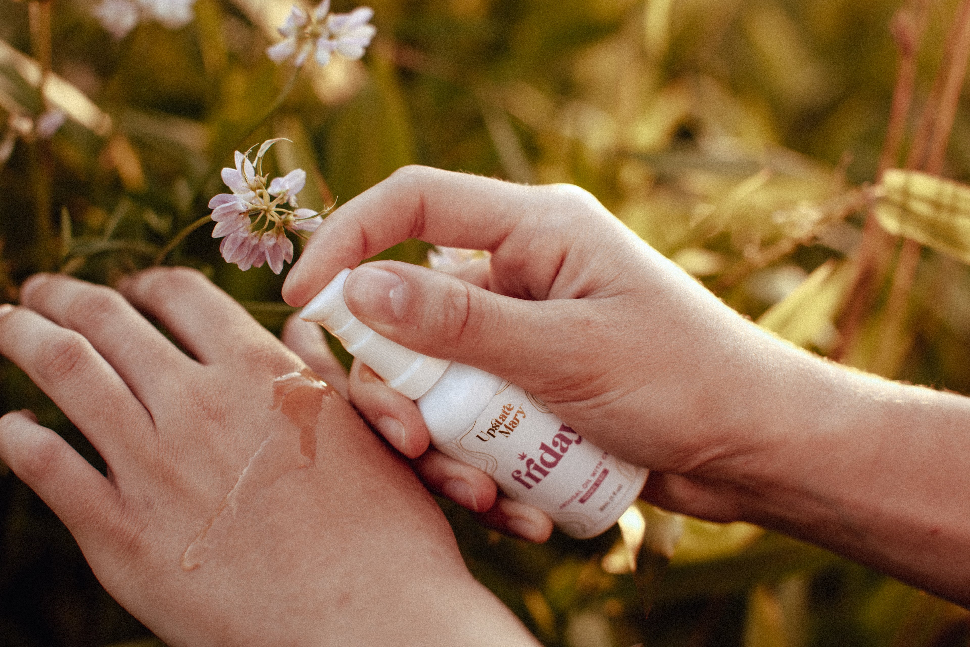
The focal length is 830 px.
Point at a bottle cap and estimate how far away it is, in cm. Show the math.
Location: (371, 343)
Edge pixels: (313, 297), (430, 386)
Size in the image = √((430 − 313)² + (386 − 297)²) = 147 px
Real size ≈ 3.8 cm
Depth = focal length × real size / size in the image = 830 × 3.8 / 147 = 21.5 cm
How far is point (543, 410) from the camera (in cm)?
22.6
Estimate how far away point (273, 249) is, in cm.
21.3
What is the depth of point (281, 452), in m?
0.228
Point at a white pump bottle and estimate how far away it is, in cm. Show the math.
Location: (495, 427)
Edge pixels: (311, 302), (623, 511)
Size in the image = √((623 − 311)² + (511 − 302)²) = 376 px
Real size ≈ 10.1 cm
Depth = focal length × real size / size in the image = 830 × 10.1 / 376 = 22.3 cm
